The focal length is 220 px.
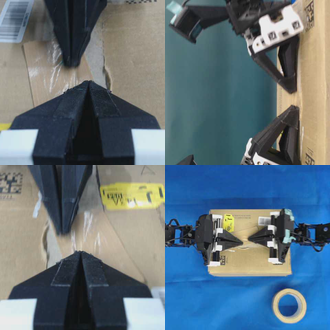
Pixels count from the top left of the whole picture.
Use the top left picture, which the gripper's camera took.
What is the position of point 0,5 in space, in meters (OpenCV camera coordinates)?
(-0.073, -0.068, 0.195)

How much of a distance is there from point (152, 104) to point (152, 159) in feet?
0.268

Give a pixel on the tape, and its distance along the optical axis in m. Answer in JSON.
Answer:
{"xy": [54, 73], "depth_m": 0.155}

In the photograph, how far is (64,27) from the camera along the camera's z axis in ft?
0.459

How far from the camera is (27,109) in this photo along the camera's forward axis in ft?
0.471

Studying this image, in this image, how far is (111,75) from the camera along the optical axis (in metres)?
0.152

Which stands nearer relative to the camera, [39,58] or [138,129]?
[138,129]

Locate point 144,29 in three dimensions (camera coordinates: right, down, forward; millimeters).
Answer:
(48, -41, 171)

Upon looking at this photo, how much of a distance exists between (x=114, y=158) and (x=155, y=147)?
1.3 centimetres

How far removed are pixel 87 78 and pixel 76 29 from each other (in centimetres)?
3.4

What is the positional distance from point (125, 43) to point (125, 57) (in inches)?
0.50

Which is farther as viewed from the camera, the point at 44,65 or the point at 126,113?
the point at 44,65

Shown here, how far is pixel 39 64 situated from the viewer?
15.9 centimetres

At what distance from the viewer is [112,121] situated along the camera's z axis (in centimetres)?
7.4

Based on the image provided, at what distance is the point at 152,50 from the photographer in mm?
160

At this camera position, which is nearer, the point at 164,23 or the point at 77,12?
the point at 77,12

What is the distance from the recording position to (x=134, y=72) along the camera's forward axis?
15.2cm

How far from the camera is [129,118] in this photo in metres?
0.076
